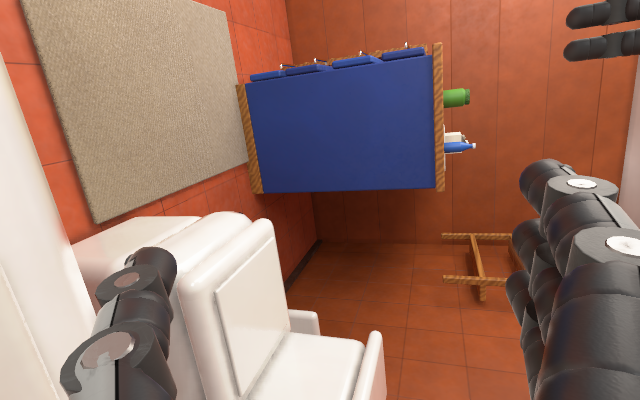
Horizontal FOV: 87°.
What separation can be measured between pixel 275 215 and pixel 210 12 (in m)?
1.452

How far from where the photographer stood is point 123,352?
0.269 feet

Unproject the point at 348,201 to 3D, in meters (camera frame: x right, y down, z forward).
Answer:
(0.285, 0.015, 3.377)

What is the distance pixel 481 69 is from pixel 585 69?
27.58 inches

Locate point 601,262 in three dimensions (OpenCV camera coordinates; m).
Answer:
(0.052, 0.012, 0.062)

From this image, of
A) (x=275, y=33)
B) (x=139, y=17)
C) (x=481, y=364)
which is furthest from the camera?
(x=275, y=33)

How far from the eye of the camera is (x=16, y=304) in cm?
28.0

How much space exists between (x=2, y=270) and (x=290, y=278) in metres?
2.687

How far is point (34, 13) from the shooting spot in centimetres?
108.2

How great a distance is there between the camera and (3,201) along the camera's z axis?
0.282m

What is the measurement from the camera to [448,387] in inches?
66.98

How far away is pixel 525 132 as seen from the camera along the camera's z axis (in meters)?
2.720

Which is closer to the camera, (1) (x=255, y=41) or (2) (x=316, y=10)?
(1) (x=255, y=41)

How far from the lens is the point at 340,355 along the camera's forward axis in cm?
116.5

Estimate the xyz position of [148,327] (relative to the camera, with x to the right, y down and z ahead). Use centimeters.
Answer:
(-4.6, 3.4, 9.1)

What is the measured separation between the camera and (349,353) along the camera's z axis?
116.9 cm

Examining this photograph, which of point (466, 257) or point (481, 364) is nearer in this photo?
point (481, 364)

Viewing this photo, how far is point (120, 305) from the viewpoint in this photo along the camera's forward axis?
10.1 centimetres

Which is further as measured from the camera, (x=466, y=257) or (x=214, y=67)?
(x=466, y=257)

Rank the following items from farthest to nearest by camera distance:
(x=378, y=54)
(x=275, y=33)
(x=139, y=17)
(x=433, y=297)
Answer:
(x=275, y=33) > (x=378, y=54) > (x=433, y=297) > (x=139, y=17)

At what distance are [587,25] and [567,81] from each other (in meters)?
2.922

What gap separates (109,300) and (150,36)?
175.6 cm

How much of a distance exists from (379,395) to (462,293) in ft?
5.039
